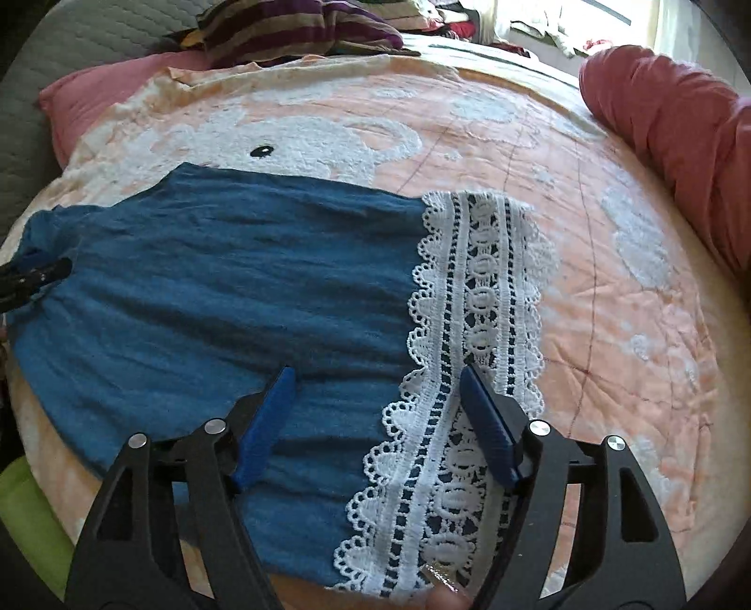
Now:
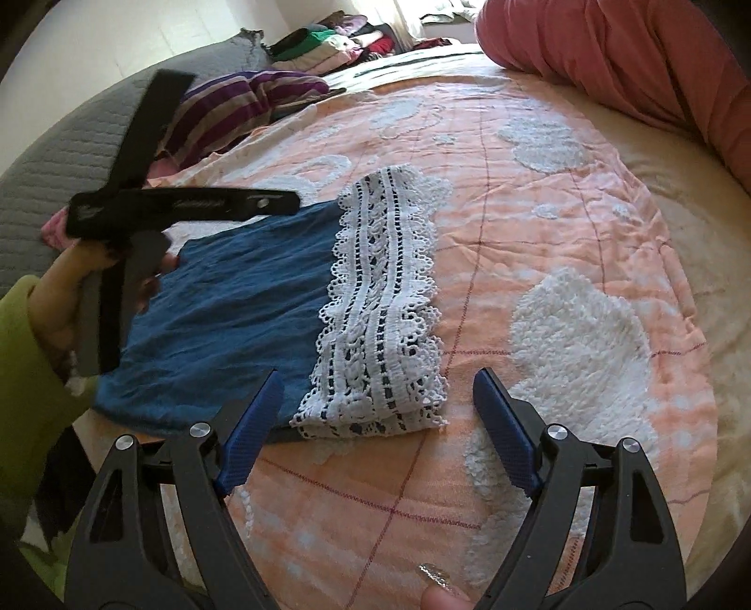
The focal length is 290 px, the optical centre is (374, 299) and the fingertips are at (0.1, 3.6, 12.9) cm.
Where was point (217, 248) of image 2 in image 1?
[218, 194]
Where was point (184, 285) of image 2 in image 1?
[158, 234]
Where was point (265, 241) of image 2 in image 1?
[293, 219]
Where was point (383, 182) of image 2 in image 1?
[498, 222]
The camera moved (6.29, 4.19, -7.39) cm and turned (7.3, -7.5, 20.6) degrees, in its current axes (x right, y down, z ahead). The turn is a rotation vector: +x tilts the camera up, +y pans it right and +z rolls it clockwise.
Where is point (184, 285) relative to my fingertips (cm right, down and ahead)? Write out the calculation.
Same point in image 1: (158, 234)
Lens distortion: too large to triangulate
Depth by eye ≈ 24.7 cm
Right of the camera ≈ -19.3 cm
Down from the camera ≈ -1.4 cm
From the fingertips = (right, down, depth) - fingertips = (-19.3, -1.4, 24.7) - (0.1, 3.6, 12.9) = (-19.4, -5.0, 11.8) cm
Is that point where the fingertips would close? no
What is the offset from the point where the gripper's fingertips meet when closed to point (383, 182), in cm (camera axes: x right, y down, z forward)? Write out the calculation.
Same point in image 1: (498, 222)
Lens distortion: small
With the camera's turn undone = (498, 222) rotated by (-7.3, 7.5, -20.6) degrees = (509, 210)
Disparity in x = 509 - 383 = 126 px
Pixels from centre = 509 - 374 = 135 px
Depth = (focal length · move right - pixels from centre · move ahead) / disparity = (290 · 6.29 - 135 · (-7.39)) / 126 = (1824.1 - (-997.65)) / 126 = 2821.75 / 126 = 22.4 cm
Right of the camera ≈ 0.7 cm
Down from the camera ≈ -9.6 cm
From the fingertips = (right, down, depth) - fingertips = (0.7, -9.6, 22.4) - (0.1, 3.6, 12.9) = (0.6, -13.2, 9.5) cm
Is that point where the fingertips would close? no
